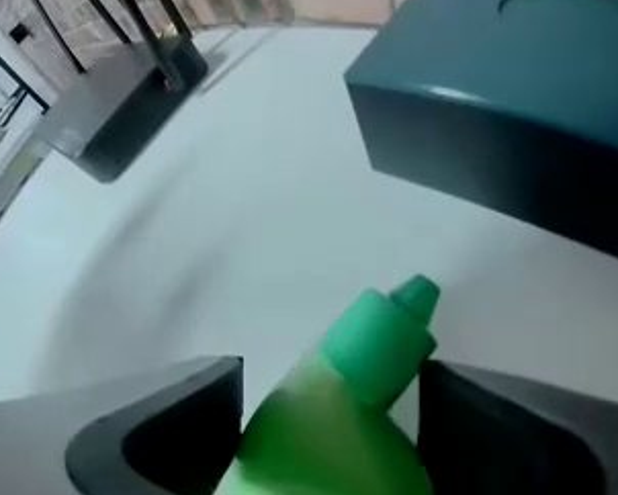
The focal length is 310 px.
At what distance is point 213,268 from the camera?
7.48 inches

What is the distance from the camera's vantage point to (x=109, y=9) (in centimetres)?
46.2

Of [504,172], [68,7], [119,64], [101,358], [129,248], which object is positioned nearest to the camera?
[504,172]

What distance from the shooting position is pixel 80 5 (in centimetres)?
50.6

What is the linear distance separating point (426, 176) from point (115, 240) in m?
0.239

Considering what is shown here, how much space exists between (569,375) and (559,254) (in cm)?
5.6

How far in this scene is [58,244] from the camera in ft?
0.886

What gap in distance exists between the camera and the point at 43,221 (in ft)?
0.993

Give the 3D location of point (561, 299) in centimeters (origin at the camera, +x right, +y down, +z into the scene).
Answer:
(11.3, 2.7, 11.6)

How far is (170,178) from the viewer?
9.52 inches

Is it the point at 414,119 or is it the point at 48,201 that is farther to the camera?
the point at 48,201

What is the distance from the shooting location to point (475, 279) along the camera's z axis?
0.135 m

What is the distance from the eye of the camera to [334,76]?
0.742 feet

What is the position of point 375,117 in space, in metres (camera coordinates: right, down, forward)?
(0.030, -0.059, 0.129)

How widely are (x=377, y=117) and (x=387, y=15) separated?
0.562ft

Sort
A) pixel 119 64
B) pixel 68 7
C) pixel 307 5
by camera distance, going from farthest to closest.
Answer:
1. pixel 68 7
2. pixel 119 64
3. pixel 307 5

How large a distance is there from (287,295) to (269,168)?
3.60 inches

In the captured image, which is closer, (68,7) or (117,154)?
(117,154)

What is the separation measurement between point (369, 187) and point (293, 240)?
0.176ft

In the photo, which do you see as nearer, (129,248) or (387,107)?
(387,107)

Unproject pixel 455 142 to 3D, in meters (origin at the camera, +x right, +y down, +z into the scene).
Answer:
(0.060, -0.042, 0.114)

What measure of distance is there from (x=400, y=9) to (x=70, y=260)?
1.062ft

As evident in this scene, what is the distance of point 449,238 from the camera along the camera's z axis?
146 millimetres
